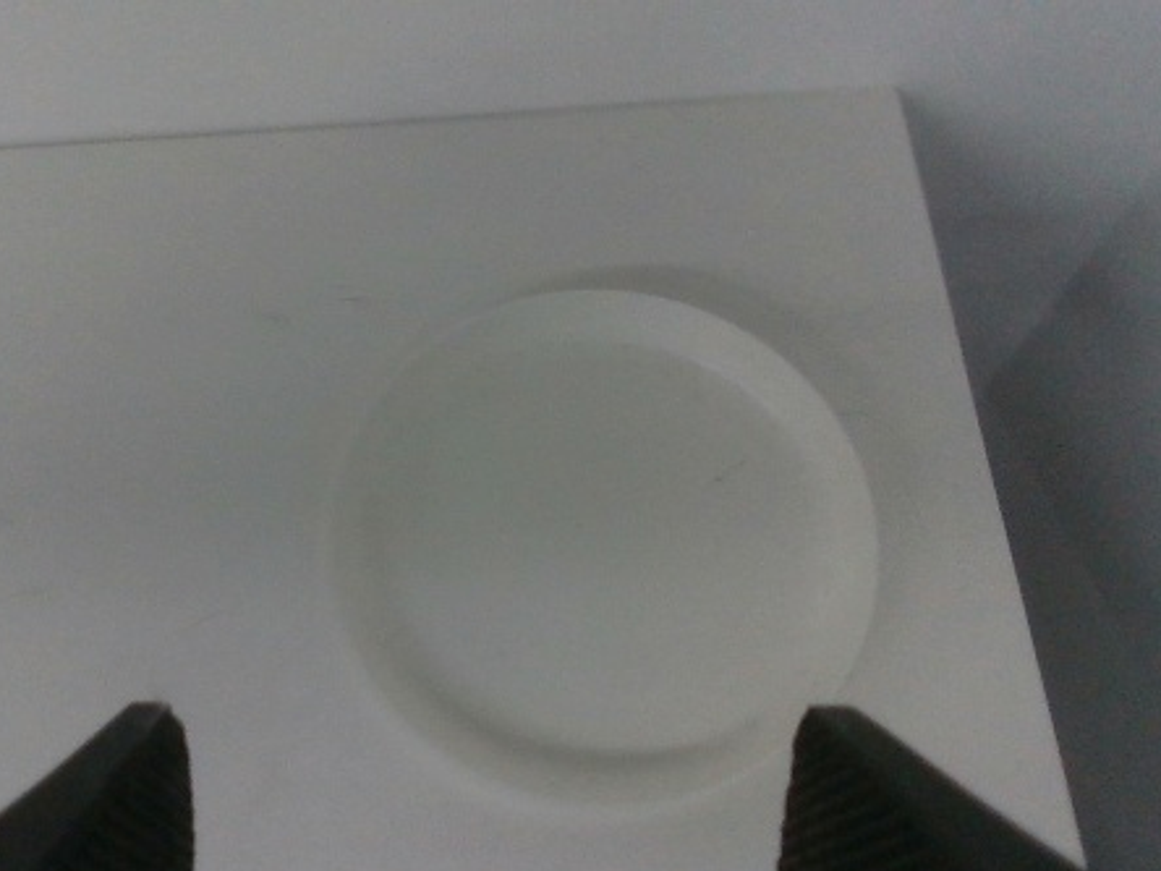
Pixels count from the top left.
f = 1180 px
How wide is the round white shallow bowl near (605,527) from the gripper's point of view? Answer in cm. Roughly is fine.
18
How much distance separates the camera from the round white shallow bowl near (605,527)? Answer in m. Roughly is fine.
0.41
